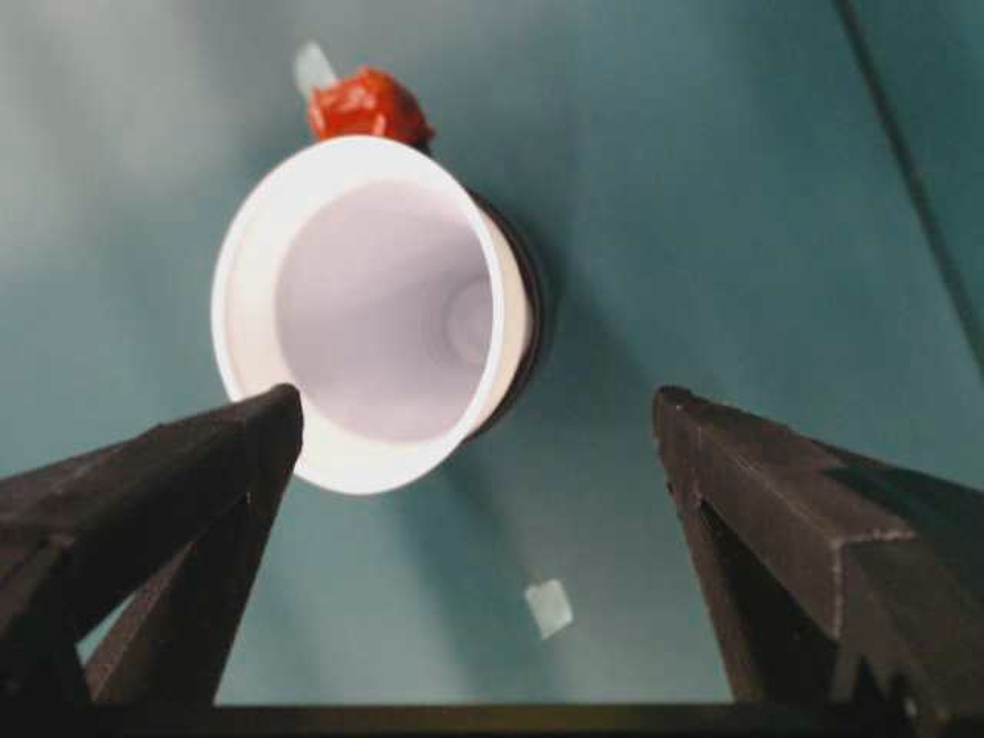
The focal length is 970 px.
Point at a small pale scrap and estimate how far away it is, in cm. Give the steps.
Location: (548, 600)
Endpoints: (540, 584), (560, 630)
Size in the image = √((560 - 540)² + (630 - 584)²) = 50 px
Real size ≈ 1.7 cm
Distance from the camera = focal length × real size / size in the image = 970 × 1.7 / 50 = 33.0 cm
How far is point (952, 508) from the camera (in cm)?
7.4
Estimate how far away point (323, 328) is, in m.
0.259
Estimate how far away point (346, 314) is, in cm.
26.7
